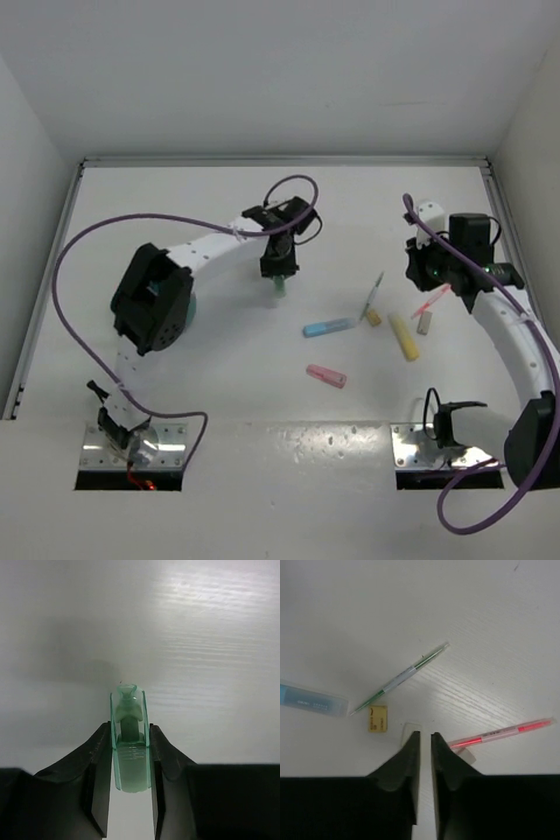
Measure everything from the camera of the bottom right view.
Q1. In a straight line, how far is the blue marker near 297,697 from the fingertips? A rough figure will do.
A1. 208 mm.

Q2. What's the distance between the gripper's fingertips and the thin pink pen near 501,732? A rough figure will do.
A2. 174 mm.

